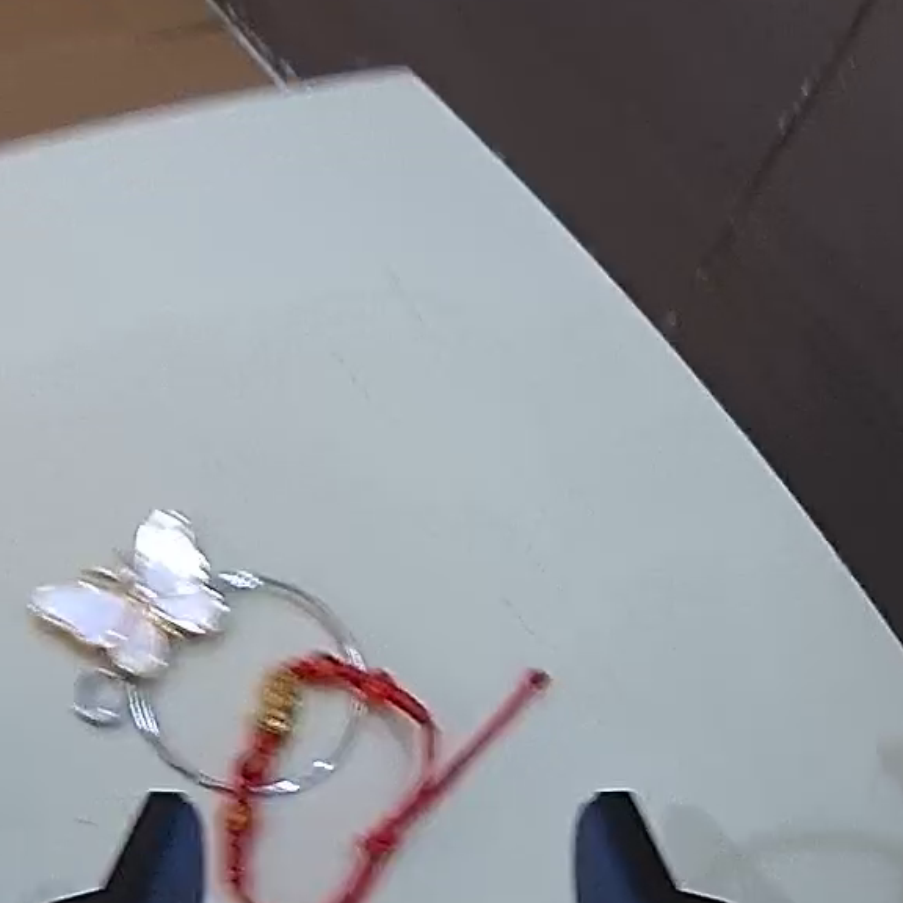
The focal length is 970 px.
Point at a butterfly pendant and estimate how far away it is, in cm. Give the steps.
Location: (126, 610)
Endpoints: (79, 643), (206, 559)
Span in the image = √((206 − 79)² + (643 − 559)²) = 152 px
Actual span ≈ 3.5 cm
Depth = focal length × actual span / span in the image = 970 × 3.5 / 152 = 22.3 cm
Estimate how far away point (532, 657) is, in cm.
22.8
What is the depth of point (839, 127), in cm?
53.2
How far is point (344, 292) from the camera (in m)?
0.27
